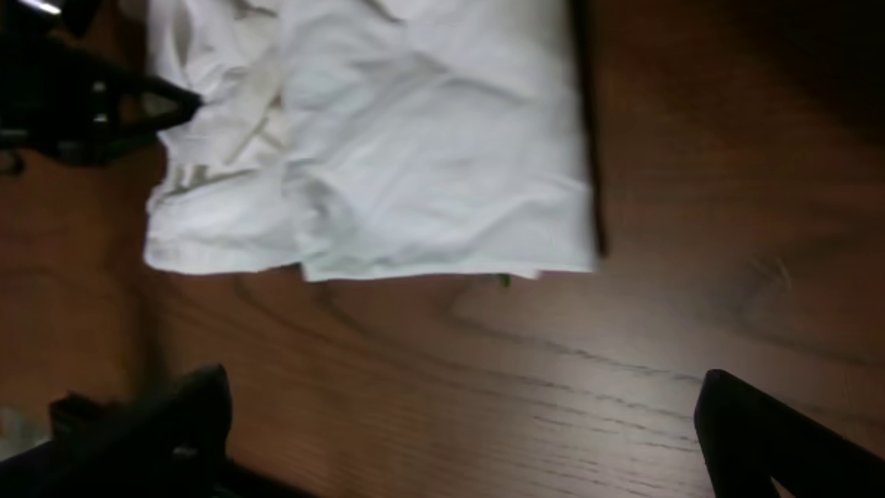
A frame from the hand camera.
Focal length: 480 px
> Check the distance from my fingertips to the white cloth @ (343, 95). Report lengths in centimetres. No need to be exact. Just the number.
20
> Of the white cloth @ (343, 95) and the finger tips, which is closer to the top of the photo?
the white cloth @ (343, 95)
